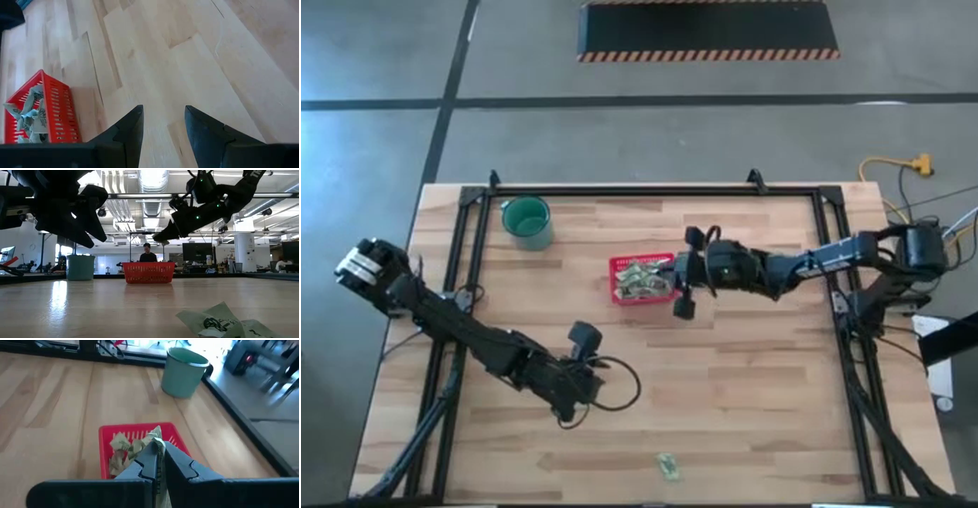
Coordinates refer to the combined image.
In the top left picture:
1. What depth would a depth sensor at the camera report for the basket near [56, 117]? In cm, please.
21.9 centimetres.
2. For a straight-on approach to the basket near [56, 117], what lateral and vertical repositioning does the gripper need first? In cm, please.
Left 14.8 centimetres / down 6.3 centimetres.
